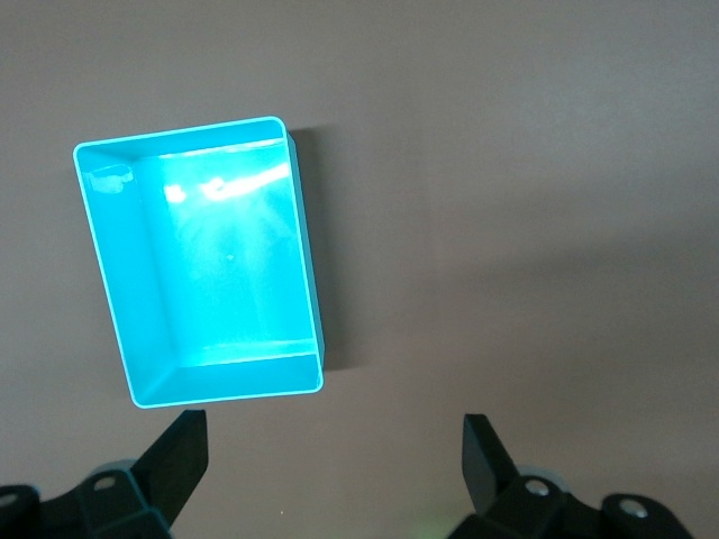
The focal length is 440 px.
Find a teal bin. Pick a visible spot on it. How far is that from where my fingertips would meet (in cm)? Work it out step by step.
Where the fingertips would meet: pixel (335, 438), depth ≈ 16.4 cm
Teal bin: pixel (196, 210), depth ≈ 58.8 cm
Forward = object depth - fingertip depth = 58.8 - 16.4 = 42.4 cm
Right of the fingertips ≈ -21.6 cm
Down from the fingertips ≈ -14.9 cm
Distance = sqrt(forward^2 + right^2 + down^2) = sqrt(42.4^2 + (-21.6)^2 + (-14.9)^2) = 49.9 cm
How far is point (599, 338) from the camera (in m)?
0.606
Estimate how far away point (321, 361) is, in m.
0.552
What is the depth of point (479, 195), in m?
0.572
